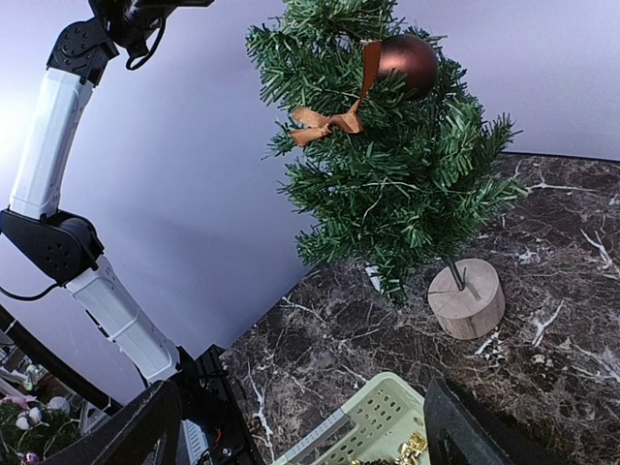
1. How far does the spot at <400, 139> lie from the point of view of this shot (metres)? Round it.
Maybe 0.22 metres.
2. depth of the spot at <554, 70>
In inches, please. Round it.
Looks like 16 inches.
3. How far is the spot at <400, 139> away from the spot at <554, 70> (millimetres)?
Looks like 442 millimetres.
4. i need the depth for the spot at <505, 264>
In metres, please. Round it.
I'd estimate 0.41 metres.
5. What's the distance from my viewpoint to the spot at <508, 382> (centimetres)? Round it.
29 centimetres from the camera.
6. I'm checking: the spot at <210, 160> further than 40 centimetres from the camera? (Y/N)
Y
